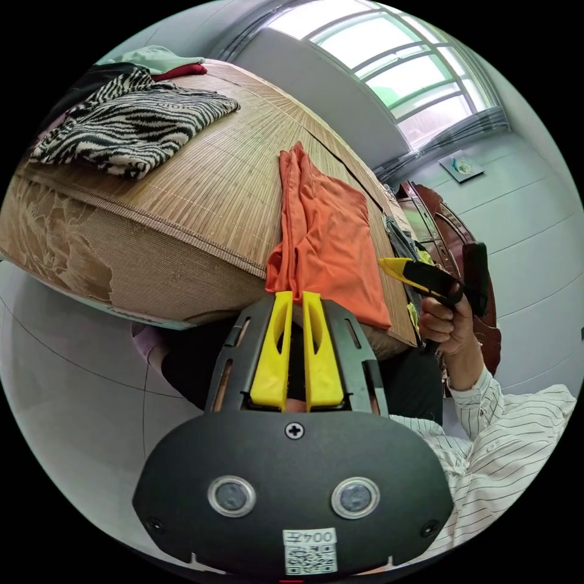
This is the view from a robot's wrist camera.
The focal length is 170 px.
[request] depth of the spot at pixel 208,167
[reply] 6.8 inches
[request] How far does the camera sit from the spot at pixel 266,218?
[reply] 8.5 inches
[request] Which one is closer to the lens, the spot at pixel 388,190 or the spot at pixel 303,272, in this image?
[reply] The spot at pixel 303,272
